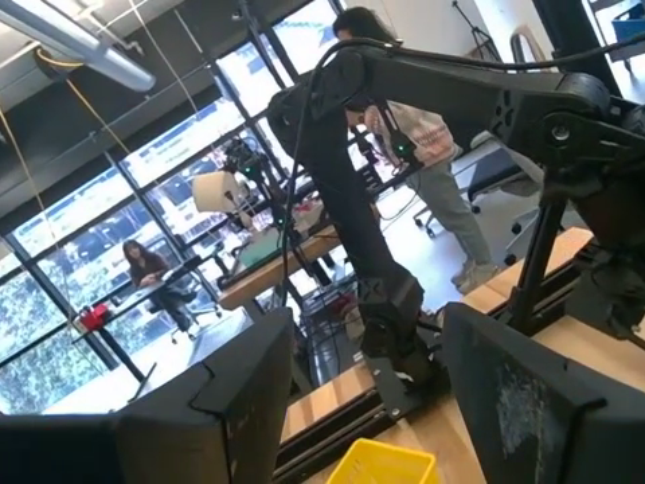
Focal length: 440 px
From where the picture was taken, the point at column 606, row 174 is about 1ft away.
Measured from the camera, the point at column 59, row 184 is 12ft away.
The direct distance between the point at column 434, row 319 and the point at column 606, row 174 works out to 1ft.
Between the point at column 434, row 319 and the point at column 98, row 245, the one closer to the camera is the point at column 434, row 319.
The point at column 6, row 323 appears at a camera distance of 13ft.
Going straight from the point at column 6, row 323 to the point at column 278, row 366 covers 16ft.
